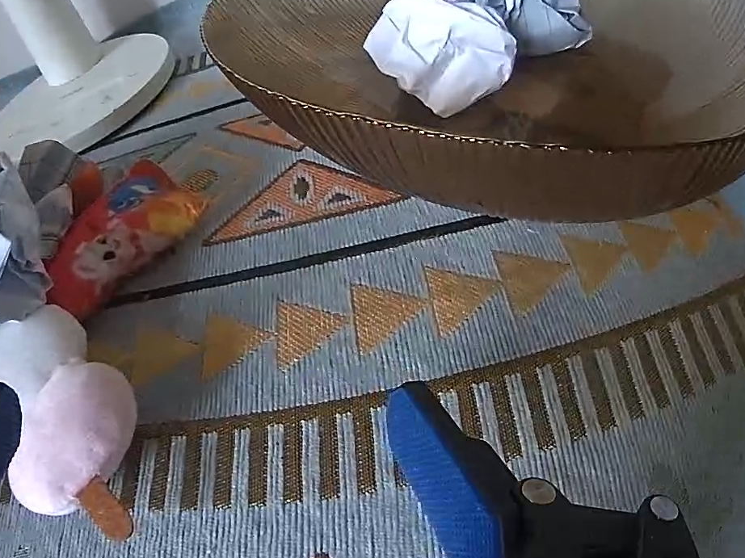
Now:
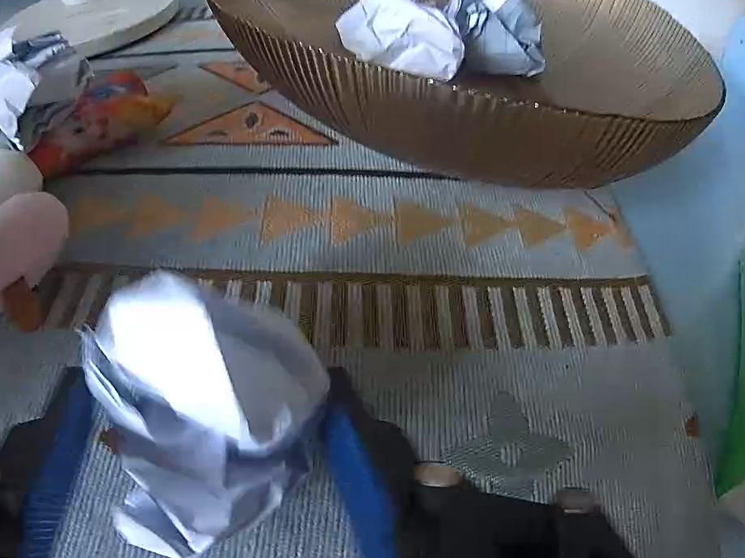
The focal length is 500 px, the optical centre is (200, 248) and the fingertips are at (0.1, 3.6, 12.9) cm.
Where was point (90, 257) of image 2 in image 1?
[165, 414]
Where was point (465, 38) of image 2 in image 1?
[509, 26]
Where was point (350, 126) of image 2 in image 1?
[419, 190]
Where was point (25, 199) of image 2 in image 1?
[75, 375]
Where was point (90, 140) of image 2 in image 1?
[124, 263]
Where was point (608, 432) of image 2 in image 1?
out of view
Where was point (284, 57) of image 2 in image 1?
[322, 127]
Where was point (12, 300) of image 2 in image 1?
[90, 503]
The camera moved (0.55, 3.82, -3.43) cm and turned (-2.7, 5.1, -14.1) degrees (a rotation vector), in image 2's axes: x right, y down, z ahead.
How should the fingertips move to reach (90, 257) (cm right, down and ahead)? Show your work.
Match in image 1: (165, 414)
Lens distortion: small
With the camera's turn undone = (165, 414) rotated by (2.7, -5.1, 14.1) degrees = (84, 372)
Parallax in y = 372 − 257 = 115 px
Pixels from centre = 372 − 248 = 124 px
Depth = (focal length × move down − pixels from centre × move ahead) ÷ parallax = (500 × 3.82 − 124 × (-3.43)) ÷ 115 = (1910 − (-425.32)) ÷ 115 = 2335.32 ÷ 115 = 20.3 cm
Right of the camera = (x − centre x) × depth ÷ focal length = (90 − 200) × 20.3 ÷ 500 = -4.5 cm
Down from the camera = (y − centre y) × depth ÷ focal length = (257 − 248) × 20.3 ÷ 500 = 0.4 cm
Offset = (right, down, depth) − fingertips = (-4.5, 0.4, 20.3) − (0.1, 3.6, 12.9) = (-4.6, -3.2, 7.4) cm
Would the fingertips close on that exact spot? no
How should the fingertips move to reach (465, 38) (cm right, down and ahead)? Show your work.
Match in image 1: (509, 26)
Lens distortion: too large to triangulate
Depth by eye ≈ 23.8 cm
Right of the camera ≈ 15.1 cm
Down from the camera ≈ -12.0 cm
Offset = (right, down, depth) − fingertips = (15.1, -12.0, 23.8) − (0.1, 3.6, 12.9) = (15.0, -15.6, 10.9) cm
Would the fingertips close on that exact spot? no
